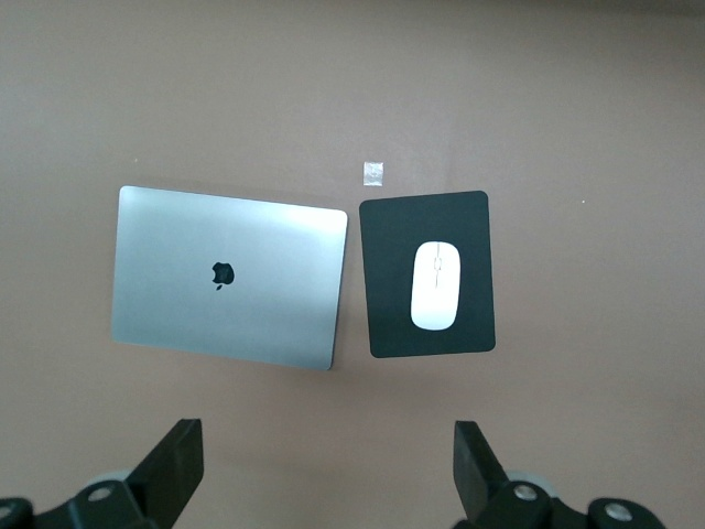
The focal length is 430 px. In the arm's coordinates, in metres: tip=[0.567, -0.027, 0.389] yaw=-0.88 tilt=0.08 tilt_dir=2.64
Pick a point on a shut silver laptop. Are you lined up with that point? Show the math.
Shut silver laptop: pixel (226, 276)
Going straight down, the gripper lands at: (371, 280)
Error right in the picture ≈ -0.190 m
Error up in the picture ≈ 0.010 m
Picture right, in the arm's axes = (cos(yaw), sin(yaw)) = (cos(-0.88), sin(-0.88)) = (0.637, -0.771)
Picture up, in the arm's axes = (-sin(yaw), cos(yaw)) = (0.771, 0.637)
Move = error right × picture right + error up × picture up = -0.190 × (0.637, -0.771) + 0.010 × (0.771, 0.637) = (-0.113, 0.153) m
New position = tip + move = (0.567, -0.027) + (-0.113, 0.153) = (0.454, 0.126) m
Length of the move = √((-0.113)² + 0.153²) = 0.190 m
Lined up (within 0.02 m)? 0.190 ≥ 0.02, so no
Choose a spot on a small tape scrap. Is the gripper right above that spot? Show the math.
Small tape scrap: pixel (375, 173)
Going straight down, the gripper lands at: (371, 280)
Error right in the picture ≈ 0.006 m
Error up in the picture ≈ 0.138 m
Picture right, in the arm's axes = (cos(yaw), sin(yaw)) = (cos(-0.88), sin(-0.88)) = (0.637, -0.771)
Picture up, in the arm's axes = (-sin(yaw), cos(yaw)) = (0.771, 0.637)
Move = error right × picture right + error up × picture up = 0.006 × (0.637, -0.771) + 0.138 × (0.771, 0.637) = (0.110, 0.083) m
New position = tip + move = (0.567, -0.027) + (0.110, 0.083) = (0.677, 0.056) m
Length of the move = √(0.110² + 0.083²) = 0.138 m
Lined up (within 0.02 m)? 0.138 ≥ 0.02, so no
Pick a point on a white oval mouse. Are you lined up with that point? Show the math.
White oval mouse: pixel (436, 287)
Going straight down, the gripper lands at: (371, 280)
Error right in the picture ≈ 0.083 m
Error up in the picture ≈ -0.009 m
Picture right, in the arm's axes = (cos(yaw), sin(yaw)) = (cos(-0.88), sin(-0.88)) = (0.637, -0.771)
Picture up, in the arm's axes = (-sin(yaw), cos(yaw)) = (0.771, 0.637)
Move = error right × picture right + error up × picture up = 0.083 × (0.637, -0.771) + (-0.009) × (0.771, 0.637) = (0.046, -0.070) m
New position = tip + move = (0.567, -0.027) + (0.046, -0.070) = (0.613, -0.097) m
Length of the move = √(0.046² + (-0.070)²) = 0.084 m
Lined up (within 0.02 m)? 0.084 ≥ 0.02, so no
